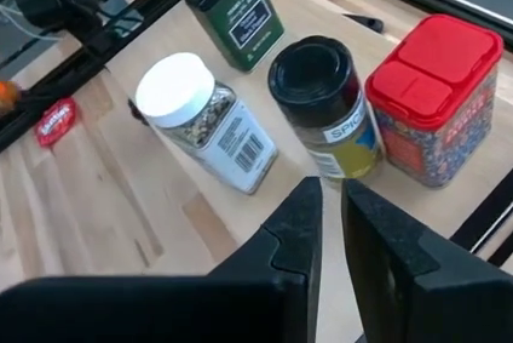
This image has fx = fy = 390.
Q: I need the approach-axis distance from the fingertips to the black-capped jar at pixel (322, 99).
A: 0.081 m
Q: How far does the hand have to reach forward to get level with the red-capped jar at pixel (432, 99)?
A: 0.087 m
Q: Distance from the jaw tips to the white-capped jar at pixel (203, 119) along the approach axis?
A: 0.116 m
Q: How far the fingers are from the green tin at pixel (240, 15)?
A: 0.244 m
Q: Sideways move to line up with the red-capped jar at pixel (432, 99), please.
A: 0.056 m to the right
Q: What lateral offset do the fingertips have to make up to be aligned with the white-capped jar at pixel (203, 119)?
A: 0.063 m to the left
